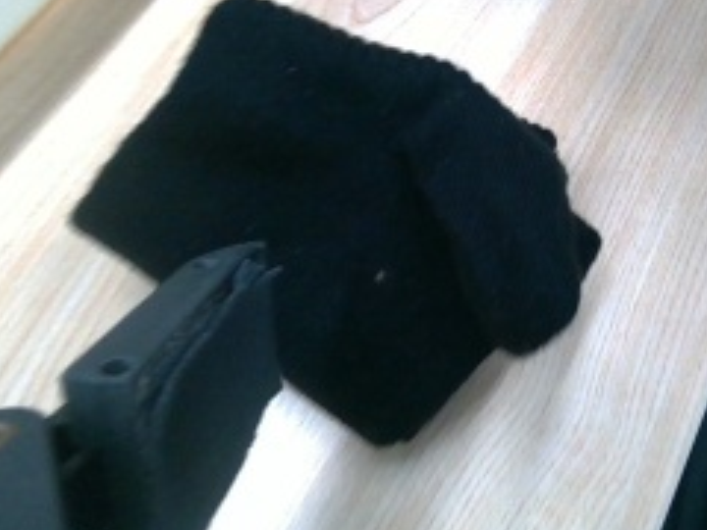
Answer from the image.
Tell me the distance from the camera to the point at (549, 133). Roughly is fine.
About 169mm from the camera.

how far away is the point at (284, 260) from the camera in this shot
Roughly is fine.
That's 134mm.

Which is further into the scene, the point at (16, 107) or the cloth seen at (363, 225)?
The point at (16, 107) sits farther back.

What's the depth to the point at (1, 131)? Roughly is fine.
Roughly 189mm.

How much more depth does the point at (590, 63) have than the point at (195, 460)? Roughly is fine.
The gap is 102mm.

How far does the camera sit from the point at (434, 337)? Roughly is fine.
Somewhere near 138mm.

